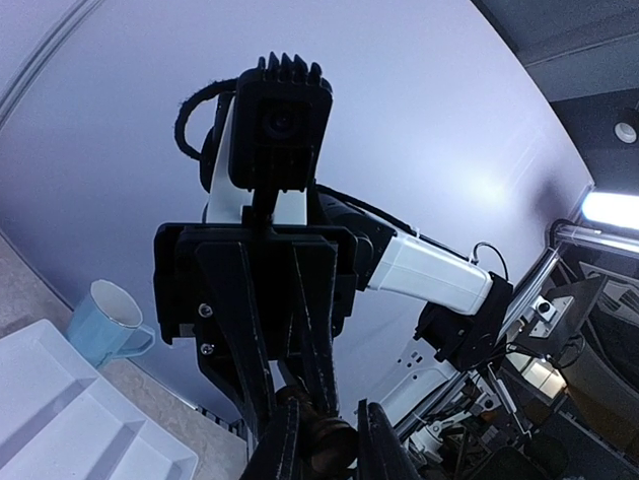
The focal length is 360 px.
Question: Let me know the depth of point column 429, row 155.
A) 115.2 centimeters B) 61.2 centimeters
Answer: B

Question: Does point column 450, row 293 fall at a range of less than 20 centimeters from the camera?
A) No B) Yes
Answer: A

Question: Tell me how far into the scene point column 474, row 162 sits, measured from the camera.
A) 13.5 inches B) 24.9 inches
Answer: B

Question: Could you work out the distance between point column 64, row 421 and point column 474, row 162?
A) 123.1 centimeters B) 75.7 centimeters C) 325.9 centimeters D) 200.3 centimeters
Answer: B

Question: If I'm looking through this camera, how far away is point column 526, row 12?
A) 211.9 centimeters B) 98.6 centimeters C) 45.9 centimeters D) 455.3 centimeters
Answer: A

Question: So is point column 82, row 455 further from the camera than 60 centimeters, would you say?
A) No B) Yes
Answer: A

